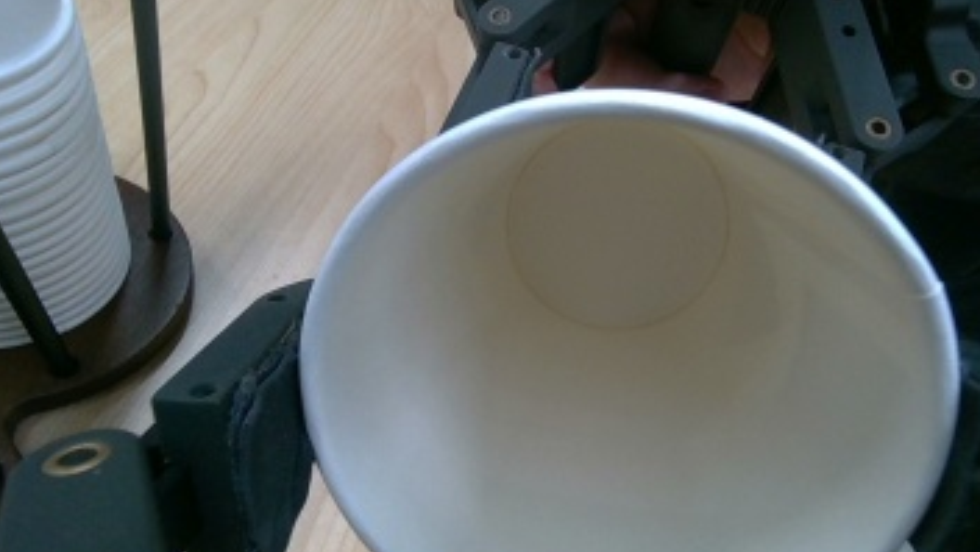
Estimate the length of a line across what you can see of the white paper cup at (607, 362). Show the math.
Real size ≈ 6.9 cm
Edge pixels: (302, 362), (956, 362)
Size in pixels = 956 - 302 = 654 px
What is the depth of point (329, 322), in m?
0.067
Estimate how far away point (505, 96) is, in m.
0.117
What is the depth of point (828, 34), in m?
0.123
